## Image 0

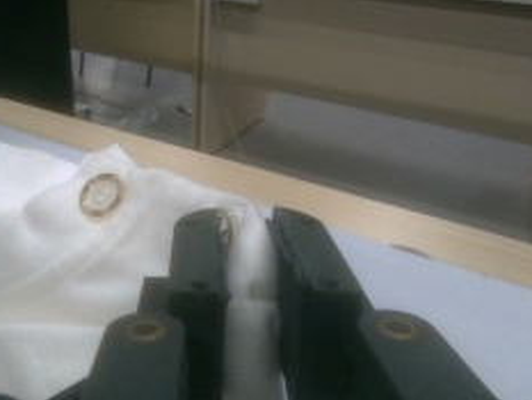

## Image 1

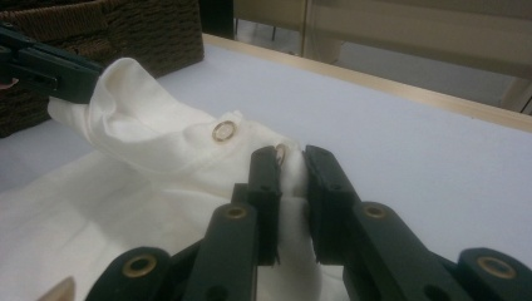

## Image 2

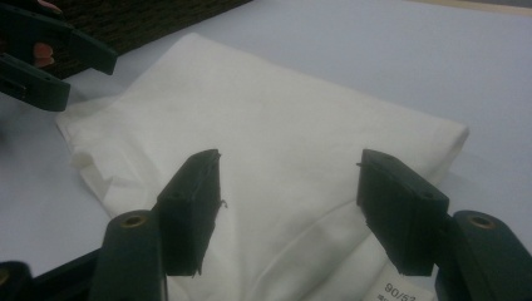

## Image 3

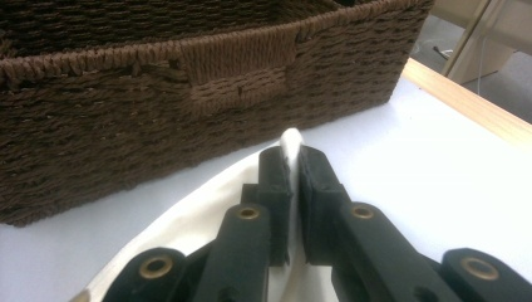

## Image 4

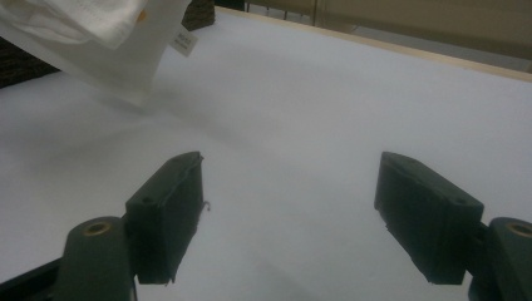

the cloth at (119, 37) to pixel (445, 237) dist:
7.3 inches
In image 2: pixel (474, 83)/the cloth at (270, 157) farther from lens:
pixel (474, 83)
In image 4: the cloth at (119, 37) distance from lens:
6.4 inches
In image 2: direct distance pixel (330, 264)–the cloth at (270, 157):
2.8 inches
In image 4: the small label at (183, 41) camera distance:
10.1 inches
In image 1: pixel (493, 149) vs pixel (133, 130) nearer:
pixel (133, 130)
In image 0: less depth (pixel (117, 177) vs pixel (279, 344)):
pixel (279, 344)
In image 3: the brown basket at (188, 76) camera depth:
7.0 inches
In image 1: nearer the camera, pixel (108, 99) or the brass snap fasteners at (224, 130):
the brass snap fasteners at (224, 130)
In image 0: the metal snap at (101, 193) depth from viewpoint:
5.3 inches
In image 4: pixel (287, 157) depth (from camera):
8.6 inches
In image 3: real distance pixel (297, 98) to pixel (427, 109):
6.6 inches
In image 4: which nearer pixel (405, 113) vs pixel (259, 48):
pixel (405, 113)
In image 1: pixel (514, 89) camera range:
58.2 inches
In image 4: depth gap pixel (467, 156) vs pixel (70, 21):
2.3 inches
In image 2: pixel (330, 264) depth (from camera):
5.1 inches
